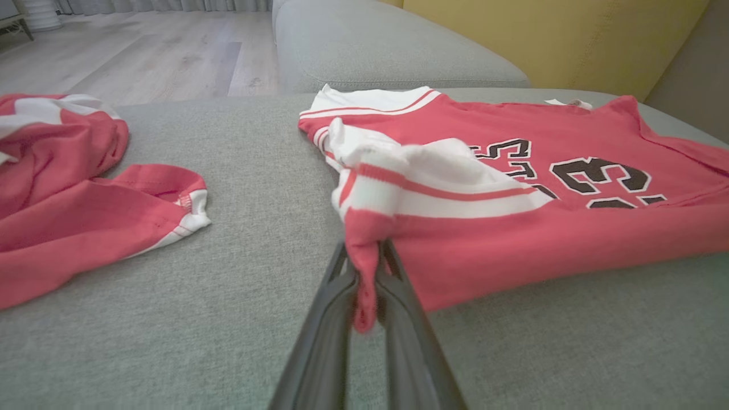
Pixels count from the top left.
**Question:** what's the gap in depth from the spot at pixel <570, 328> to the spot at pixel <343, 111>
Reply in plain English.
**Answer:** Roughly 4.9 in.

**Question:** Which is nearer to the camera, would you say: the spot at pixel <319, 168> or the spot at pixel <420, 117>? Reply in plain English.
**Answer:** The spot at pixel <319, 168> is nearer.

**Question:** If I'm looking through this camera, how far away is the spot at pixel <400, 69>? Reply in plain English.
**Answer:** 22.0 in, roughly.

**Question:** Which one is closer to the lens, the spot at pixel <265, 232> or the spot at pixel <65, 41>, in this image? Reply in plain English.
**Answer:** That would be the spot at pixel <265, 232>.

